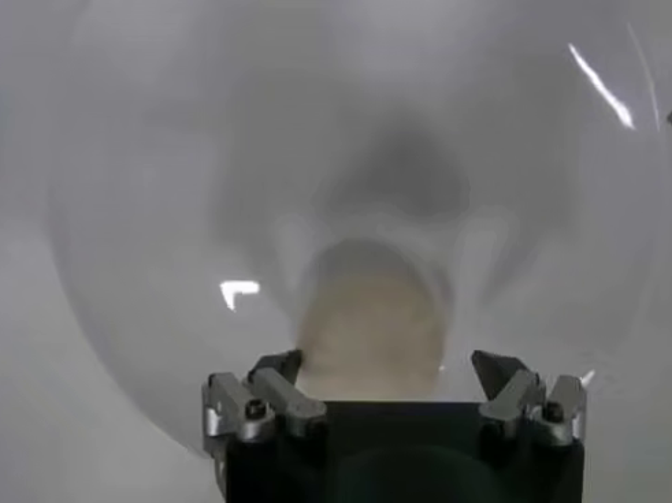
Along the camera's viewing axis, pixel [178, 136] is 23.2 cm out.
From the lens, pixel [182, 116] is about 23.1 cm away.
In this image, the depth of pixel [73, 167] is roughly 22.1 cm.
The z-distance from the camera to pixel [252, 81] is 23.2 cm.
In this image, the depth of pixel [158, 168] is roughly 23.3 cm.
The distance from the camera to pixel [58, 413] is 25.6 cm.
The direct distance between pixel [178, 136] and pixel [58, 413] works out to 16.7 cm.
